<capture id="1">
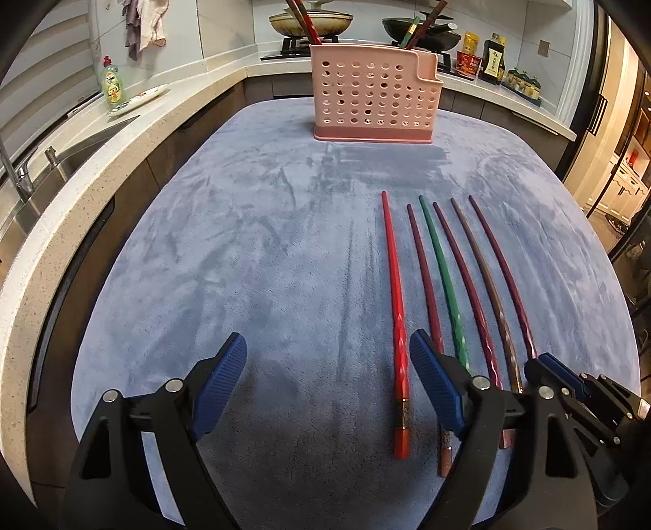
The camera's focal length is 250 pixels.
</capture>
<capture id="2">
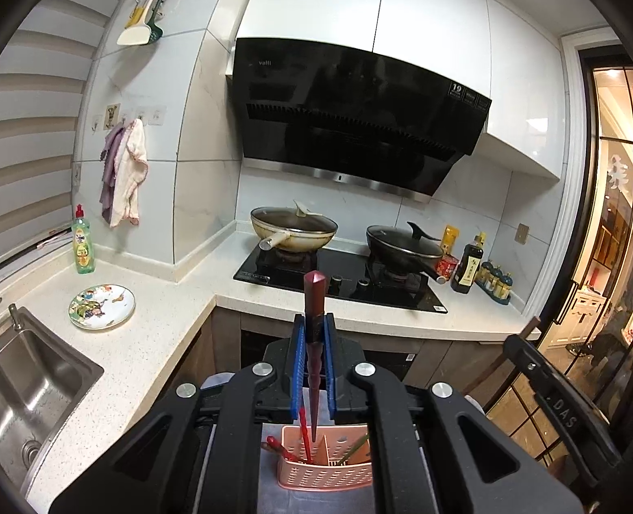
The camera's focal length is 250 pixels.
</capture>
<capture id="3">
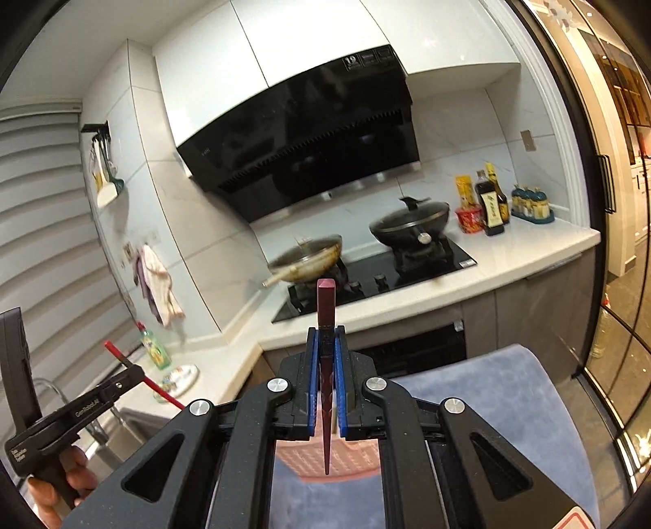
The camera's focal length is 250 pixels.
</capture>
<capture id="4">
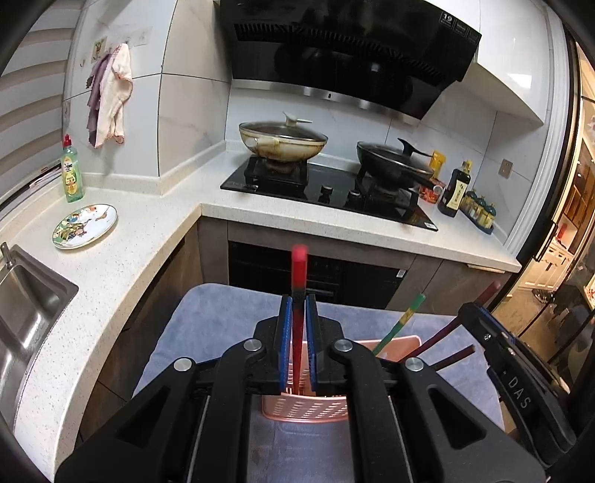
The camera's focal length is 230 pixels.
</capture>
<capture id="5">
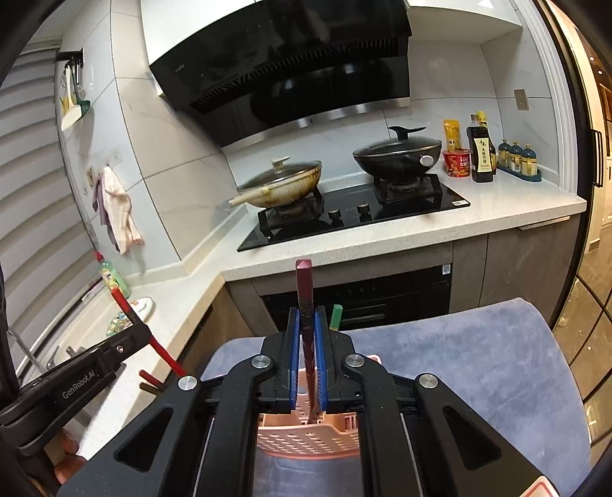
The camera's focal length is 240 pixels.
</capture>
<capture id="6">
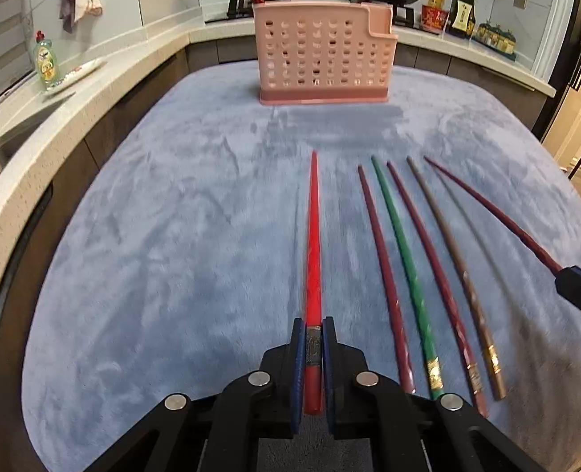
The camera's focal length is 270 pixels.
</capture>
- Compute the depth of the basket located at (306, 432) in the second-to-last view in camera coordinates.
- Somewhere near 17.1 cm.
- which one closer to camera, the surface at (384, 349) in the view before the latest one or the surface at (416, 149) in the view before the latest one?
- That's the surface at (384, 349) in the view before the latest one.
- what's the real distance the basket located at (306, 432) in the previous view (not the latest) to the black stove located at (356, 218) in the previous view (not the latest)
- Roughly 61.7 cm in a straight line.
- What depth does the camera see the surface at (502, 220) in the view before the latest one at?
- The depth is 47.2 cm.
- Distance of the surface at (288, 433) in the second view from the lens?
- 27.7 cm from the camera.
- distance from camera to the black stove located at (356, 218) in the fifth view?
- The camera is 70.3 cm from the black stove located at (356, 218) in the fifth view.
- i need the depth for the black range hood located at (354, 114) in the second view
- Approximately 73.0 cm.
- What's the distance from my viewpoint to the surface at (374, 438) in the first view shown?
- 12.3 cm or so.
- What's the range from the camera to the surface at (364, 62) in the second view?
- I'd estimate 59.0 cm.
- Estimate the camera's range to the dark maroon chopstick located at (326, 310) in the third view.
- 10.6 cm or so.
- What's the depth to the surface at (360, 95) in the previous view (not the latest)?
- The surface at (360, 95) in the previous view (not the latest) sits about 77.8 cm away.
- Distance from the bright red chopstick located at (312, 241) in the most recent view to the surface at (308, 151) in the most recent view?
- Close to 11.8 cm.
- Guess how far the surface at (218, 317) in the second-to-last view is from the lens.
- 64.4 cm, roughly.
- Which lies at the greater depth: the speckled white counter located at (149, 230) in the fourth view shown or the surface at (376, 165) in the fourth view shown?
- That's the surface at (376, 165) in the fourth view shown.
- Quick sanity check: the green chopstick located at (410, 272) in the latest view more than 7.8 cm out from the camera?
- Yes
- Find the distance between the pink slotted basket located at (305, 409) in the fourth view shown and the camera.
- It's roughly 20.7 cm from the lens.
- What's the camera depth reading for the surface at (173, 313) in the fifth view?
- The surface at (173, 313) in the fifth view sits about 53.9 cm away.
